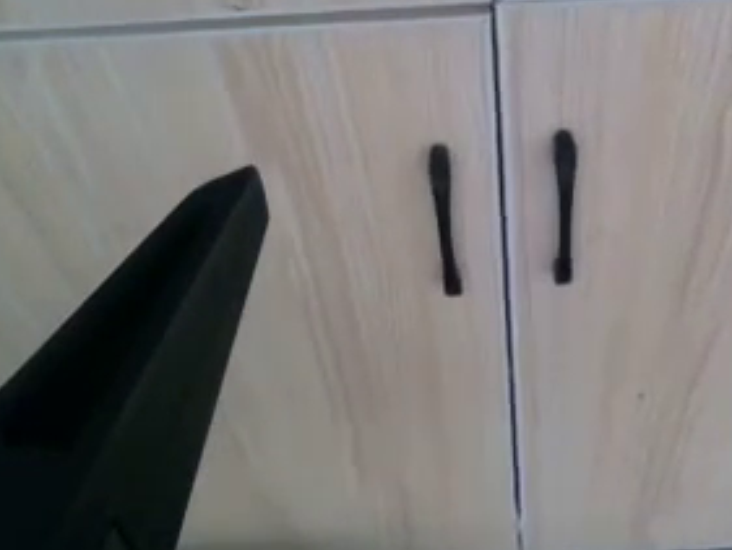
the depth at the point at <358, 527>? Answer in a sentence.
The estimated depth of the point at <358, 527> from the camera is 92.4 cm.

Between the point at <293, 509> and the point at <459, 288>, what's closest to the camera? Answer in a sentence.
Of the two, the point at <293, 509> and the point at <459, 288>, the one nearest the camera is the point at <459, 288>.

Please identify which of the point at <123, 191> and the point at <457, 514> is nearest the camera. Answer in a sentence.
In the comparison between the point at <123, 191> and the point at <457, 514>, the closer to the camera is the point at <123, 191>.

Give me the direct distance from the point at <649, 512> to the point at <358, 527>. Answer in a sentence.
In the real scene, the point at <649, 512> and the point at <358, 527> are separated by 31.1 cm, point to point.

How far off is the point at <123, 191> from the point at <457, 514>? Answer in a sentence.
The 3D distance between the point at <457, 514> and the point at <123, 191> comes to 55.0 cm.

